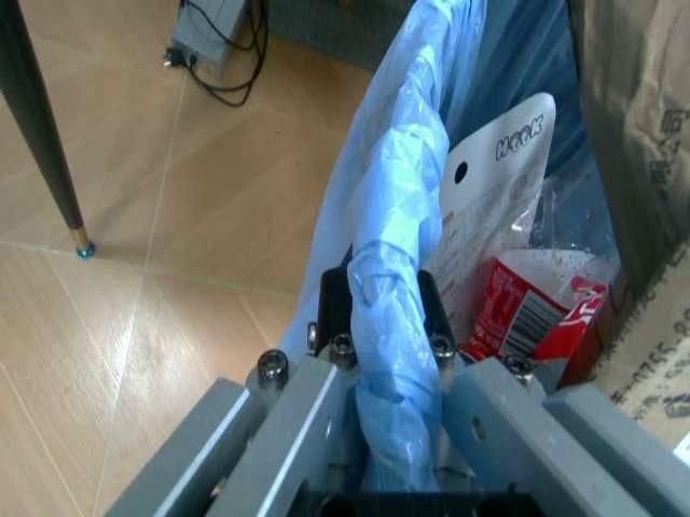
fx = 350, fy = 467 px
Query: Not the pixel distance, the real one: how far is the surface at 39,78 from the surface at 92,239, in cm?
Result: 39.0
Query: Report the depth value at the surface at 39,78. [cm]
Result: 44.2
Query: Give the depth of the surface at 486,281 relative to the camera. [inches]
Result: 9.1
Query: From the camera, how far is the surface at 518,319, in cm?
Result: 21.8
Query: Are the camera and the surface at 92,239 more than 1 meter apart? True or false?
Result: False
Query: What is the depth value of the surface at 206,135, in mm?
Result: 903
